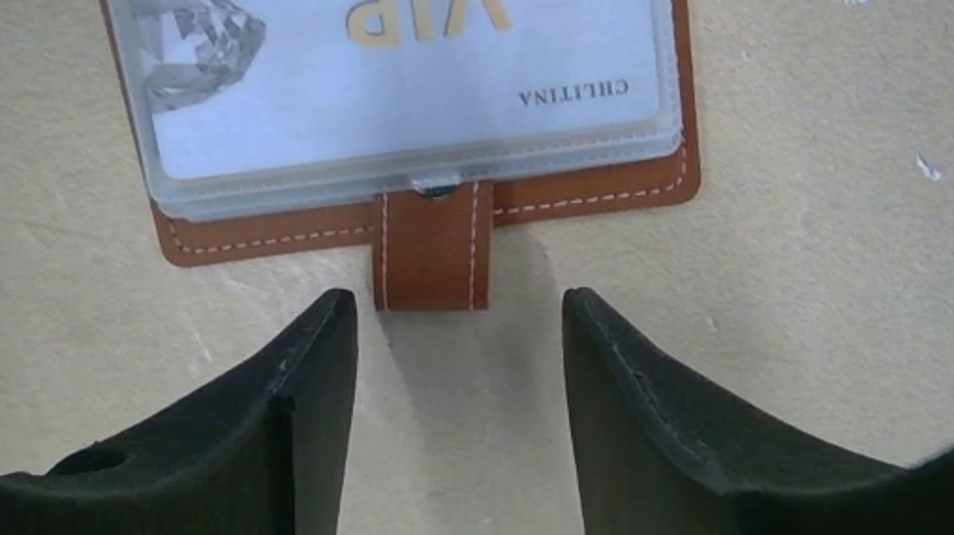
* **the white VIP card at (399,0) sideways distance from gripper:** Left by 1.0 centimetres
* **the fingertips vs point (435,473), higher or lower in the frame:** Higher
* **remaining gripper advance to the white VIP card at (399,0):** 3.3 centimetres
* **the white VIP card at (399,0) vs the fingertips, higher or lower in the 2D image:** Higher
